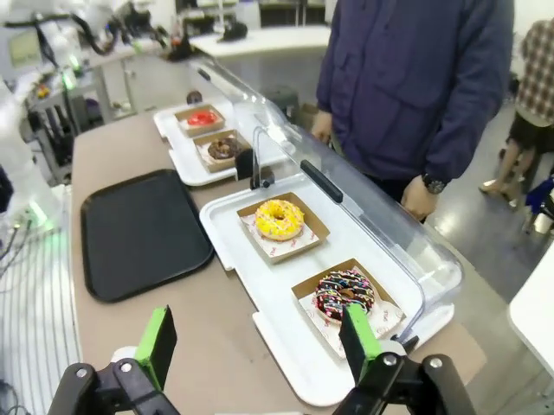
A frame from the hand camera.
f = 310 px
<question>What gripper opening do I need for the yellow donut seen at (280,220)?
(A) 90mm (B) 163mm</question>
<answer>(A)</answer>
